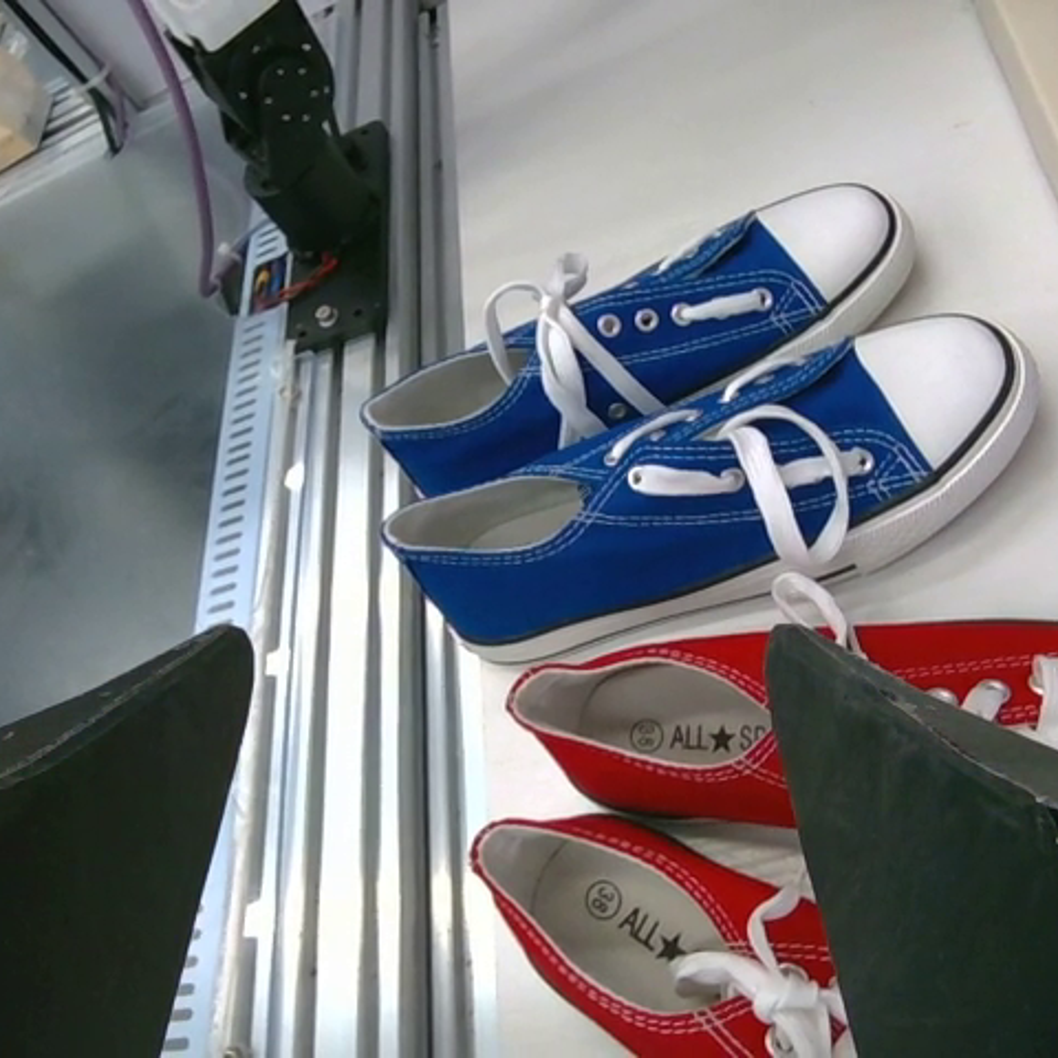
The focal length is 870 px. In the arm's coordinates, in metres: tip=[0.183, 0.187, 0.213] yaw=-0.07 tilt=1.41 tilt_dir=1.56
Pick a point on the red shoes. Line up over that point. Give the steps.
Red shoes: pixel (704, 790)
Where the gripper would land: (712, 844)
Offset right in the picture: about 0.007 m
Offset up in the picture: about 0.009 m
Picture right, in the arm's axes = (cos(yaw), sin(yaw)) = (cos(-0.07), sin(-0.07)) = (0.998, -0.070)
Picture up, in the arm's axes = (-sin(yaw), cos(yaw)) = (0.070, 0.998)
Move = offset right * picture right + offset up * picture up = 0.007 * (0.998, -0.070) + 0.009 * (0.070, 0.998) = (0.008, 0.008) m
Target = tip + move = (0.183, 0.187) + (0.008, 0.008) = (0.191, 0.195) m
Length of the move = sqrt(0.008^2 + 0.008^2) = 0.011 m
Lined up before the move (within 0.02 m)? 0.011 < 0.02, so yes
